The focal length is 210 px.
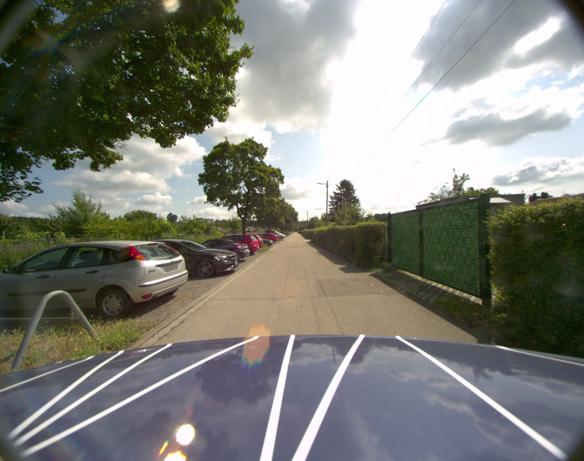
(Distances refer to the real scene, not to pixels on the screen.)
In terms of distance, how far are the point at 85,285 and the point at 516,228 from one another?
6.72m

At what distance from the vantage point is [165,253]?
16.5 ft

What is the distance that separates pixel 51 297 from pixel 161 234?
17219 mm

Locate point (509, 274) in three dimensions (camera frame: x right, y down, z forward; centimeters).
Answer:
(271, 52, 258)

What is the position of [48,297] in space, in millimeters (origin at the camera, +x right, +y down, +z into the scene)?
(-4499, 1192, 3772)

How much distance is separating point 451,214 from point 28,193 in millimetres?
7752

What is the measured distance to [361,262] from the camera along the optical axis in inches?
341

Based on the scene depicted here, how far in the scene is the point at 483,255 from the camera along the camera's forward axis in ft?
12.7

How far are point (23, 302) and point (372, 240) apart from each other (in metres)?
9.35

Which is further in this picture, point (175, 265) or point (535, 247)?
point (175, 265)

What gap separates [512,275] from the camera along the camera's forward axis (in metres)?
2.54

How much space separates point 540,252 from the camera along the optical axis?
2354 mm

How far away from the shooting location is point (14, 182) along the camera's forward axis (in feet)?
11.6

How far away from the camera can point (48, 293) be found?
12.3 feet

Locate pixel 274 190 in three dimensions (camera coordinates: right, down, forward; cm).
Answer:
(-154, -351, 1699)

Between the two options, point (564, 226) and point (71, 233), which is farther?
point (71, 233)

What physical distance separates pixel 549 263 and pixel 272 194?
1610cm

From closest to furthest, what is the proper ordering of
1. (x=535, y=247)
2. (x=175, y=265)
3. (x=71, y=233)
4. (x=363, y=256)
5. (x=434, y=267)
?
(x=535, y=247)
(x=175, y=265)
(x=434, y=267)
(x=363, y=256)
(x=71, y=233)

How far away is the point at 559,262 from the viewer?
6.74 ft

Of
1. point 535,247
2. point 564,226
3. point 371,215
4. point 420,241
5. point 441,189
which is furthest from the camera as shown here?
point 441,189

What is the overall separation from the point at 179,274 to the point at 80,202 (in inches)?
1438

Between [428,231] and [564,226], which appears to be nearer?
[564,226]

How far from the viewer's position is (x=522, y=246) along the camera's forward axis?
237cm
